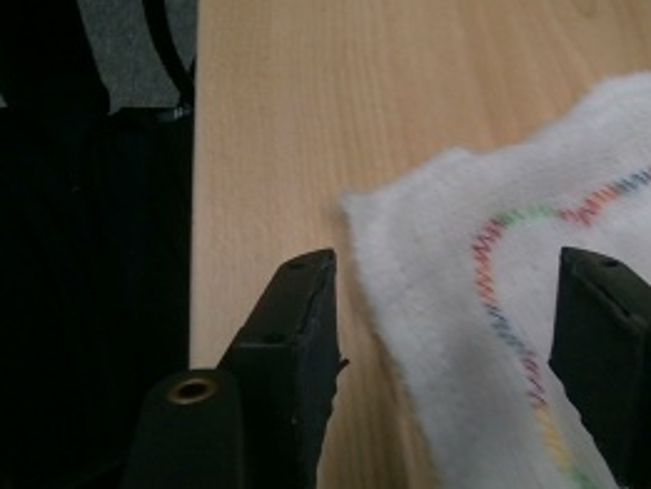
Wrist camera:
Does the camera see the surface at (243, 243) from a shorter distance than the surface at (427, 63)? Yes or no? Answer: yes
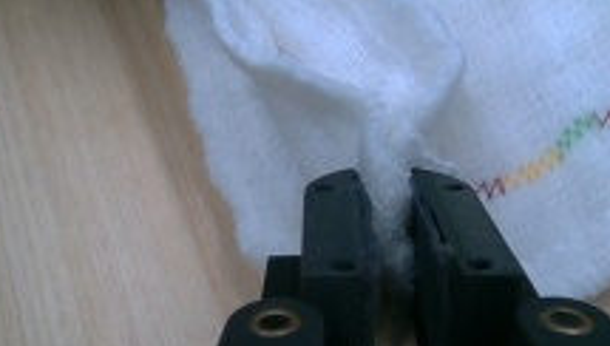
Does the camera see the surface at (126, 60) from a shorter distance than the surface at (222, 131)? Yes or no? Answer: no
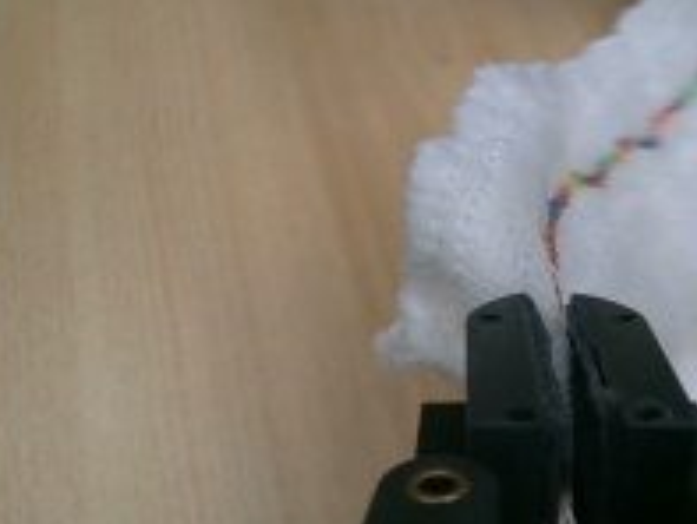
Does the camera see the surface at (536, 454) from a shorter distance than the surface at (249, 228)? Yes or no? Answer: yes
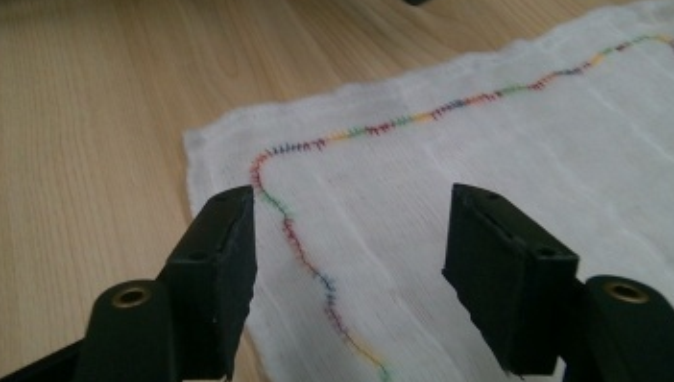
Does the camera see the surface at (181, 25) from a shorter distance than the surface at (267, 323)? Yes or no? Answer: no
